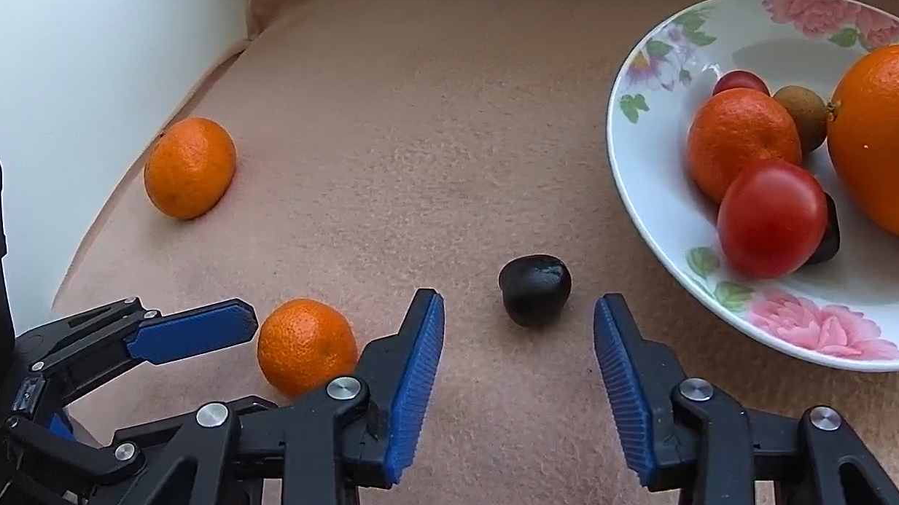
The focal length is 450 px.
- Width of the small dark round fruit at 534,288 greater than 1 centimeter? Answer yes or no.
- yes
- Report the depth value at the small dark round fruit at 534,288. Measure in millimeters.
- 138 millimeters
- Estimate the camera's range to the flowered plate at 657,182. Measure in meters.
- 0.139 meters
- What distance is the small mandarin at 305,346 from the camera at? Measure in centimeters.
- 12.9 centimeters
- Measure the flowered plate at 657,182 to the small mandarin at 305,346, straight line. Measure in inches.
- 5.0 inches
